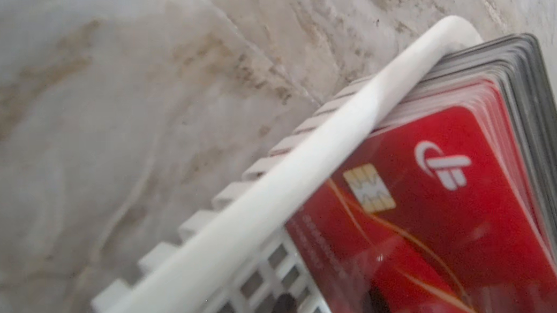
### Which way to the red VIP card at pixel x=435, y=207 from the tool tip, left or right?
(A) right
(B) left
A

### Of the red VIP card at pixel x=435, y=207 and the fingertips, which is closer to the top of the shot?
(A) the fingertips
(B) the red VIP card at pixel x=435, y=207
B

